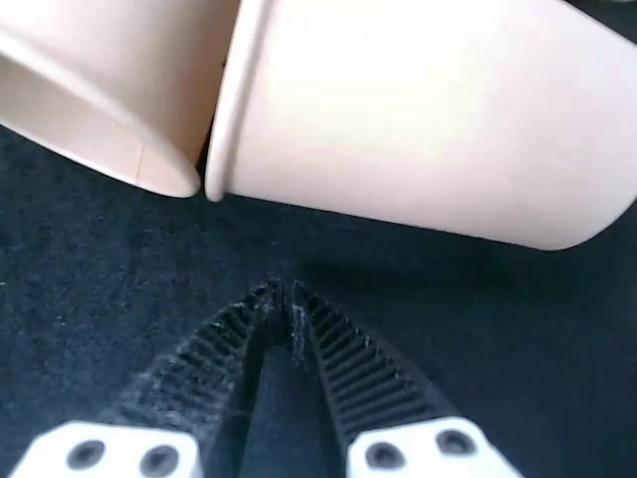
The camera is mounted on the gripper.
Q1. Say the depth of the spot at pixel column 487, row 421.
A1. 5.8 inches.

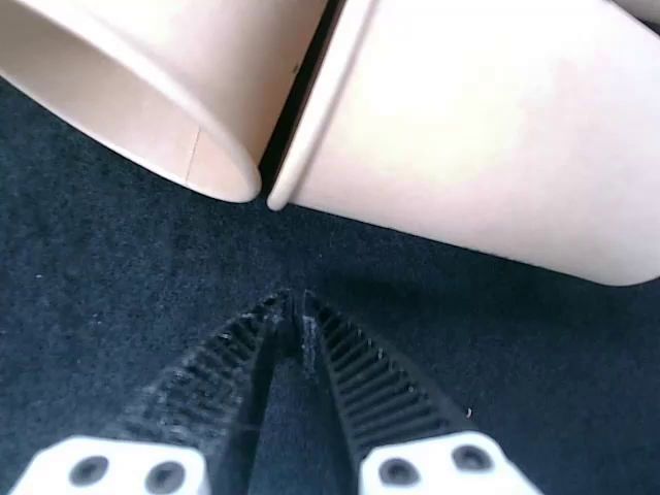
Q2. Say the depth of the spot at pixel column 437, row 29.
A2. 3.0 inches.

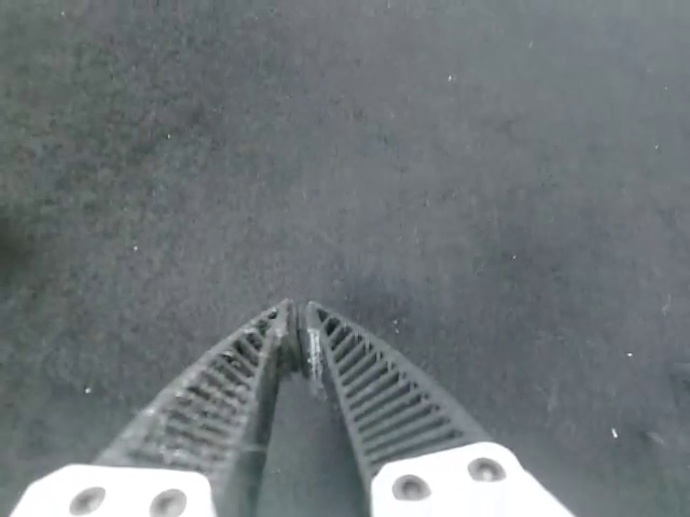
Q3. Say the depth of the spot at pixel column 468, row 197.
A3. 8.0 inches.

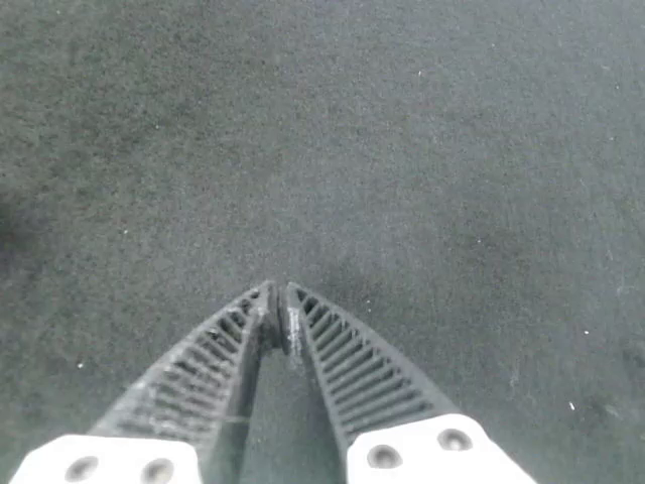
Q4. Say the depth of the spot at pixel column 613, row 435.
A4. 7.3 inches.

